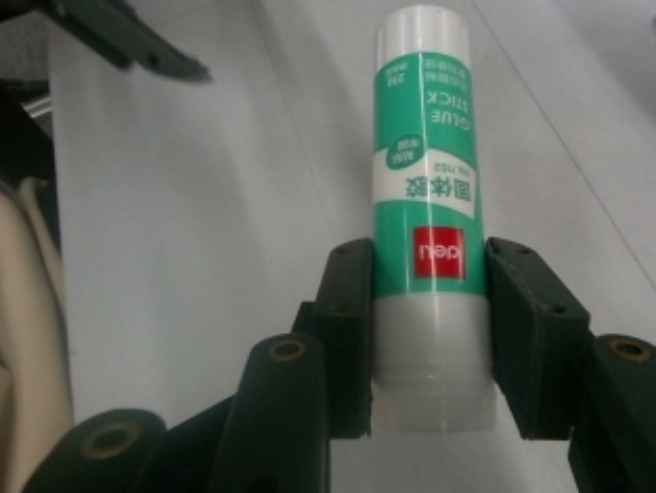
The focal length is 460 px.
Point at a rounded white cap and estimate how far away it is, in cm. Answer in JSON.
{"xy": [422, 28], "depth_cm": 9.4}
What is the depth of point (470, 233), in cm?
8.9
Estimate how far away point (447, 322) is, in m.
0.08
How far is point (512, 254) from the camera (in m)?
0.09
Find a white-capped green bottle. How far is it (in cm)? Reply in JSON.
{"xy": [434, 387], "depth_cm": 7.9}
